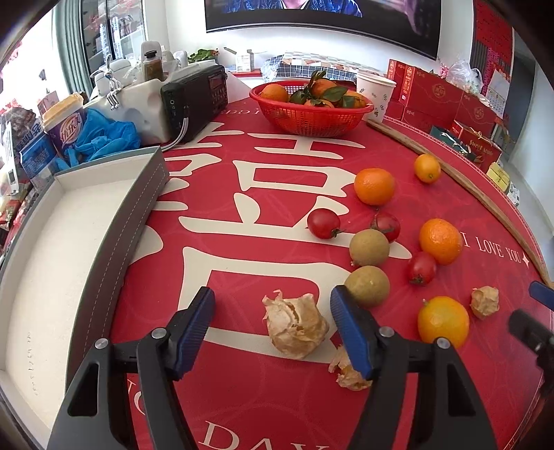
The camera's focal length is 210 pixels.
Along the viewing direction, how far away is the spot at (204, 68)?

257 mm

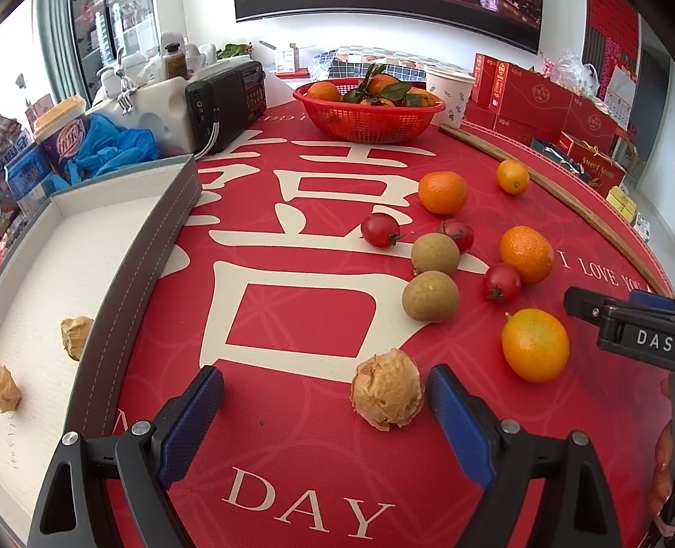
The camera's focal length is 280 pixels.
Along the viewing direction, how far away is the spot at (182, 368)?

117 mm

